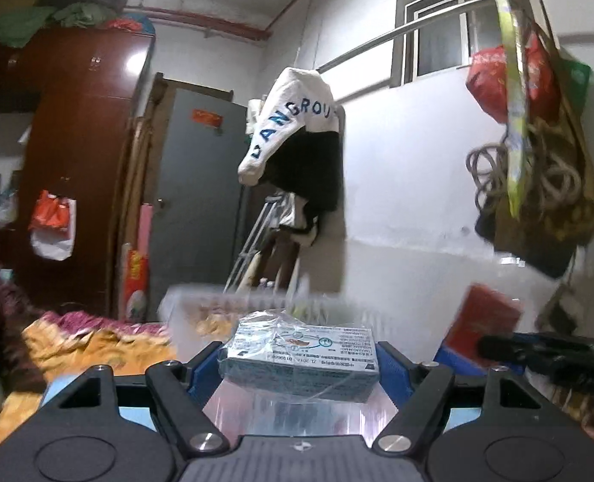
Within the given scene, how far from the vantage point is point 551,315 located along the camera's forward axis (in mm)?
563

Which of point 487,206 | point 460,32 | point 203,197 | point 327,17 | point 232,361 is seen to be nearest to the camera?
point 232,361

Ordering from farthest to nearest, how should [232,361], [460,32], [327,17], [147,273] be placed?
[147,273] → [327,17] → [460,32] → [232,361]

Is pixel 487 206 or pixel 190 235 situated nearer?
pixel 487 206

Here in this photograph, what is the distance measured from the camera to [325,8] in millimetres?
1840

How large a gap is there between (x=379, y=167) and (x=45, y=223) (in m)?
2.100

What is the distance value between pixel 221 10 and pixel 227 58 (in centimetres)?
55.2

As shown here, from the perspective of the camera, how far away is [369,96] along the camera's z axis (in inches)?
53.76

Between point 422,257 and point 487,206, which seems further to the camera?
point 422,257

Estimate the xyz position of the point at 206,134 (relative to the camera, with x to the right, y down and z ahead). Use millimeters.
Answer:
(-775, -935, 2569)

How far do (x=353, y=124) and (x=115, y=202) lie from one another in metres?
1.764

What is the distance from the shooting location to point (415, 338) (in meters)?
0.988

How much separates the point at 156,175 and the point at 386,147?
6.391 feet

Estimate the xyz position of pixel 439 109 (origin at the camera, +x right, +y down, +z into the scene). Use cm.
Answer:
(51.1, -49.3, 100.7)

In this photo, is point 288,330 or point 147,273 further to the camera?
point 147,273

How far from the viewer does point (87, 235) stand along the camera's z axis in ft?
6.277

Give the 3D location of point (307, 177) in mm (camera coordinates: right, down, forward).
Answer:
(45, -279, 1386)

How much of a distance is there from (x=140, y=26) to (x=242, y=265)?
6.973ft

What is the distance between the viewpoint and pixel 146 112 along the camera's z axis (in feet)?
8.071

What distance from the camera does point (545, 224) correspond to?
1.537 feet

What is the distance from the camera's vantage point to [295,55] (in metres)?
2.177

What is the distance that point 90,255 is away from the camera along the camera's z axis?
1929 mm

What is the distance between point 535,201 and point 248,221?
7.974 feet
